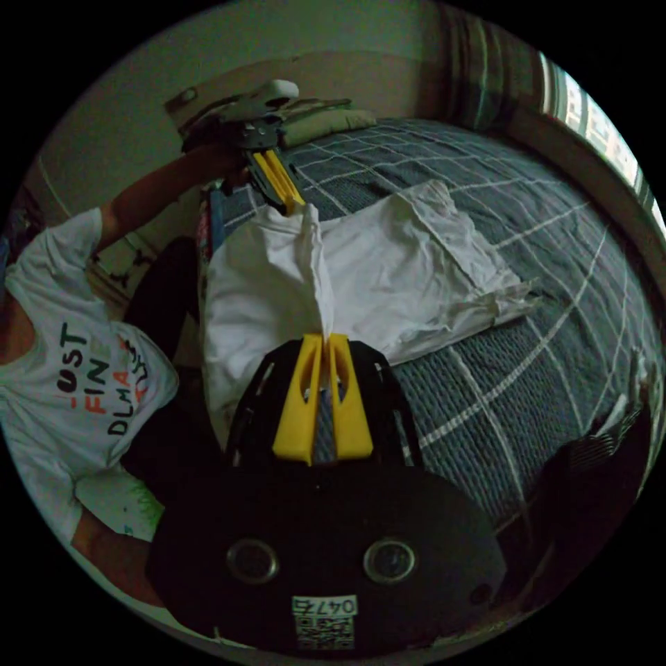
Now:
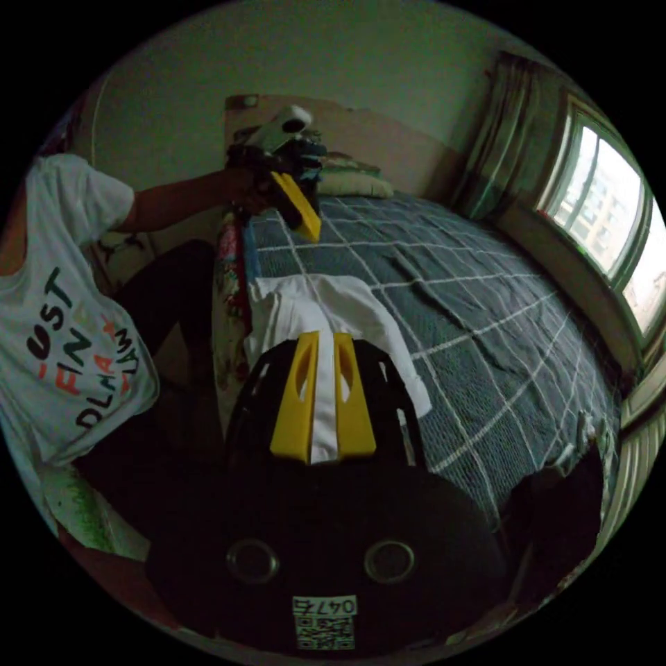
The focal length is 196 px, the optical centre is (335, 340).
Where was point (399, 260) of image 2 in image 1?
[379, 183]
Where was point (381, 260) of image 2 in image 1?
[356, 189]
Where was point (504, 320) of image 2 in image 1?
[530, 231]
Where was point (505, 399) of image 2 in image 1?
[540, 334]
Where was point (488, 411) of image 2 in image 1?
[514, 352]
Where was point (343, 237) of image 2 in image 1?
[312, 179]
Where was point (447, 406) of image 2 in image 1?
[448, 351]
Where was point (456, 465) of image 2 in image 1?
[461, 433]
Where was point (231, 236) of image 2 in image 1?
[203, 222]
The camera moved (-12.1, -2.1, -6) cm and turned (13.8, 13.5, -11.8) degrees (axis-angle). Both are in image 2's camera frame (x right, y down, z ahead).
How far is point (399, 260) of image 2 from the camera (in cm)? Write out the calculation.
Same point in image 1: (379, 183)
Lens distortion: too large to triangulate
Depth: about 54.9 cm
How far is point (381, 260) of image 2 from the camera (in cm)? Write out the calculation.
Same point in image 1: (356, 189)
Lens distortion: too large to triangulate
Depth: about 53.1 cm
